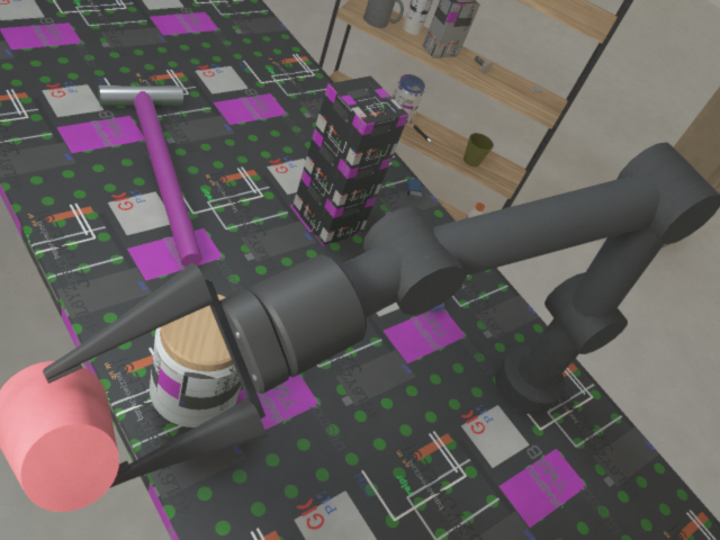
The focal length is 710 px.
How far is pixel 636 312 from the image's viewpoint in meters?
2.431

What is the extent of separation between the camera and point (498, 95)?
1995 mm

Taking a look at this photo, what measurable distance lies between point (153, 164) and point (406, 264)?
1.614 feet

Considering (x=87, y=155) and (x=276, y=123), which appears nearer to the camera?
(x=87, y=155)

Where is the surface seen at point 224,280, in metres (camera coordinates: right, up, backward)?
(-0.160, -0.013, -0.843)

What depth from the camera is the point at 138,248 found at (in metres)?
0.840

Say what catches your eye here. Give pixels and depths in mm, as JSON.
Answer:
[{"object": "jar", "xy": [192, 370], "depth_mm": 639}, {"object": "hammer", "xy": [159, 156], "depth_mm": 912}, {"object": "cup", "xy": [57, 437], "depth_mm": 413}, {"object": "box", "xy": [348, 158], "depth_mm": 822}]

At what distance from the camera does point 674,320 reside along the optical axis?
2460 mm

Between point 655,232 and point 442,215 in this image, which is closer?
point 655,232

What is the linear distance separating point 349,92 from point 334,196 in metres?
0.128

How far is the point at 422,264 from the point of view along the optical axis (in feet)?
1.769

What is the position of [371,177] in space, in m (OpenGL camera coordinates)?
(0.014, 0.113, -0.866)

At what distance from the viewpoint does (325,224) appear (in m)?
0.903

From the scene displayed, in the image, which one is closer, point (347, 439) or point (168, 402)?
point (168, 402)

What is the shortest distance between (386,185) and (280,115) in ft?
0.645

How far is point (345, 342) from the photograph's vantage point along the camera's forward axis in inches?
20.54

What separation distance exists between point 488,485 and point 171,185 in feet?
1.697

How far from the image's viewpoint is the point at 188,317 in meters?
0.655
